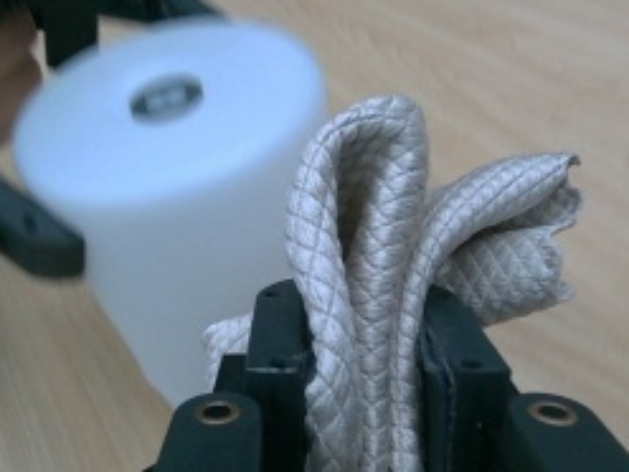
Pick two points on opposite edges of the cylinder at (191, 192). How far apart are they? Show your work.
Real span ≈ 6.6 cm
Endpoints: (86, 258), (323, 110)
Apparent span = √((323 − 86)² + (258 − 110)²) = 279 px
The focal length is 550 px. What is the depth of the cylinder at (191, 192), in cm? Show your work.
Distance = focal length × real span / apparent span = 550 × 6.6 / 279 = 13.0 cm
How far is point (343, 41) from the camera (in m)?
0.39
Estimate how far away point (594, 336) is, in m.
0.21
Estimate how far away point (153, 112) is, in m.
0.14
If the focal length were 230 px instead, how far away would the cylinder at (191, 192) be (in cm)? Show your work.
Distance = focal length × real span / apparent span = 230 × 6.6 / 279 = 5.4 cm
